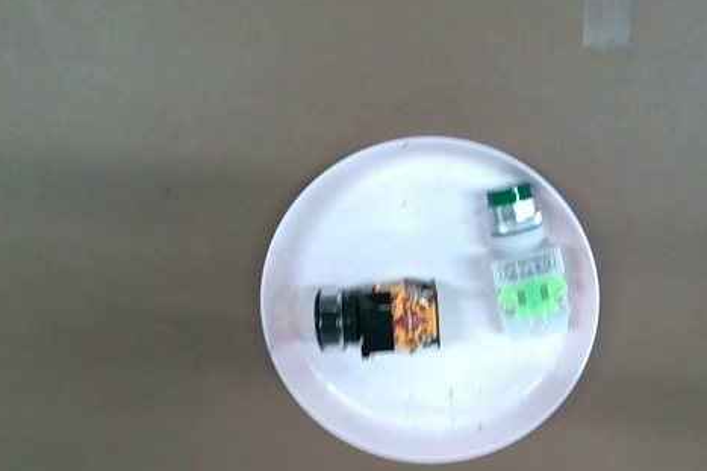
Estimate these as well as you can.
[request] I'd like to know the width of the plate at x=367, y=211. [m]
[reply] approximately 0.19 m
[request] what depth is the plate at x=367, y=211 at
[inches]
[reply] approximately 13 in
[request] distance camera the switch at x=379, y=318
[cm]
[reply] approximately 31 cm
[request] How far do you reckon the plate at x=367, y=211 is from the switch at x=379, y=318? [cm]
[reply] approximately 6 cm
